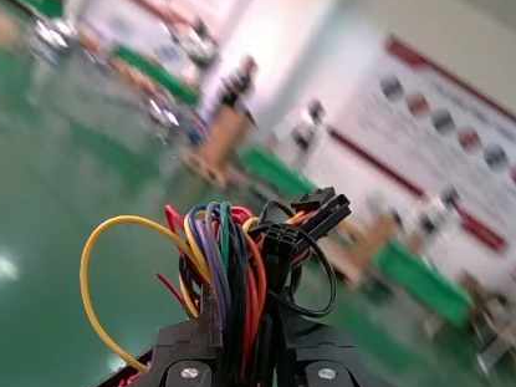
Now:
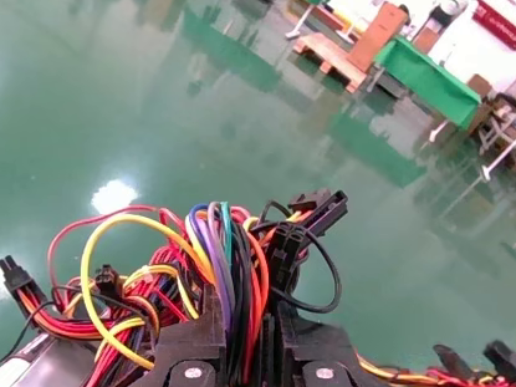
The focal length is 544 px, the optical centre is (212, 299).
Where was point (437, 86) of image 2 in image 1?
[430, 285]
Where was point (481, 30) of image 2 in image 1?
[468, 238]
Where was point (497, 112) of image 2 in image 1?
[489, 310]
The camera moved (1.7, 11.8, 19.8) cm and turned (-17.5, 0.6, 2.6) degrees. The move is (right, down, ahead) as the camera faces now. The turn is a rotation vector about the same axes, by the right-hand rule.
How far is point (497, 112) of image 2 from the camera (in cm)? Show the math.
Same point in image 1: (489, 310)
Lens distortion: small
Without the rotation = (489, 310) rotated by (17.5, -0.6, -2.6) degrees = (491, 127)
Parallax in y = 127 - 112 = 15 px
Pixels from centre = 127 - 299 = -172 px
Depth = (focal length * move down - pixels from centre * move ahead) / parallax = (544 * 11.8 - (-172) * 19.8) / 15 = (6419.2 - (-3405.6)) / 15 = 9824.8 / 15 = 655.0 cm
